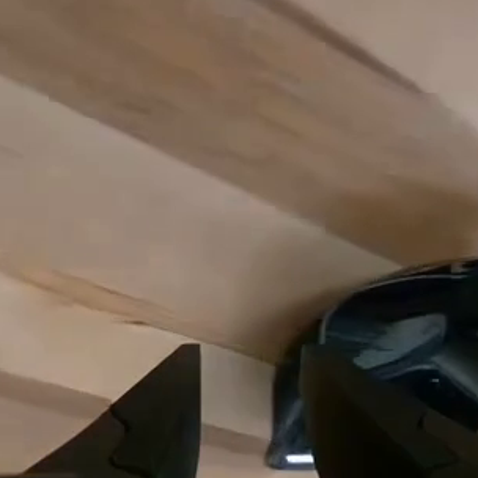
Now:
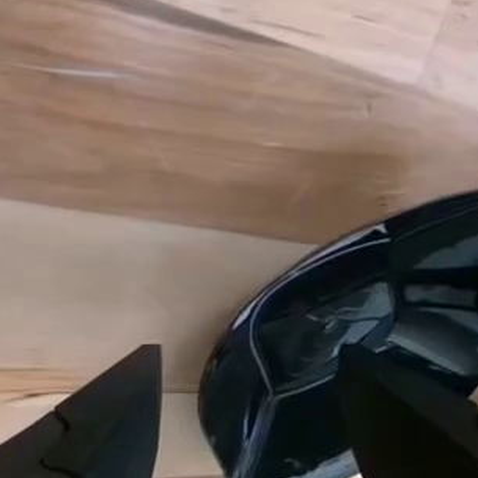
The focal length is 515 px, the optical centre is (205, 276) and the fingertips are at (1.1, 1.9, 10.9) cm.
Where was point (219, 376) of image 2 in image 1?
[294, 356]
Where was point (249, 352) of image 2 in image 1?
[317, 340]
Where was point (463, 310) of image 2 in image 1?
out of view
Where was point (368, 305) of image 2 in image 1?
[425, 325]
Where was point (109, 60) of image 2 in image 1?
[304, 78]
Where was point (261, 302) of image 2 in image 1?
[344, 299]
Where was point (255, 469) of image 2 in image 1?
[290, 432]
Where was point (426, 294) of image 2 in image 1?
out of view
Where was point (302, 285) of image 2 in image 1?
[381, 293]
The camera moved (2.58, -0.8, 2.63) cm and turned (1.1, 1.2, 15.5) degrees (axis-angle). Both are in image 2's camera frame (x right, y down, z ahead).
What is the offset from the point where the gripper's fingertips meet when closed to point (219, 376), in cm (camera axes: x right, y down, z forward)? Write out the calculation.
Match in image 1: (294, 356)
Lens distortion: small
Corrected for the turn = (294, 356) rotated by (-1.1, -1.2, -15.5) degrees = (303, 340)
Shift in x = 303 - 219 = 84 px
Pixels from centre = 303 - 205 = 98 px
Depth = (focal length × move right - pixels from centre × move ahead) / shift = (515 × 2.58 - 98 × 2.63) / 84 = (1328.7 - 257.74) / 84 = 1070.96 / 84 = 12.7 cm
Right of the camera = (x - centre x) × depth / focal length = (219 - 205) × 12.7 / 515 = 0.3 cm
Down from the camera = (y - centre y) × depth / focal length = (376 - 276) × 12.7 / 515 = 2.5 cm
From the fingertips = (right, down, depth) - fingertips = (0.3, 2.5, 12.7) - (1.1, 1.9, 10.9) = (-0.8, 0.6, 1.8) cm
Between the fingers? maybe
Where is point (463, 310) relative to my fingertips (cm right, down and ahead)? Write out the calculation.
Match in image 1: out of view, so can't triangulate
Depth ≈ 13.3 cm
Right of the camera = (x - centre x) × depth / focal length = (463 - 205) × 13.3 / 515 = 6.7 cm
Down from the camera = (y - centre y) × depth / focal length = (310 - 276) × 13.3 / 515 = 0.9 cm
From the fingertips = (right, down, depth) - fingertips = (6.7, 0.9, 13.3) - (1.1, 1.9, 10.9) = (5.6, -1.0, 2.4) cm
Between the fingers? no
